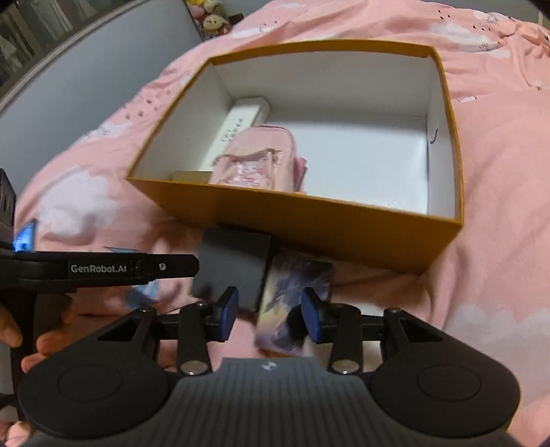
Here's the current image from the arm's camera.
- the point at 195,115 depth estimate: 31.3 cm
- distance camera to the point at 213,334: 9.1 cm
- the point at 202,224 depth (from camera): 29.3 cm
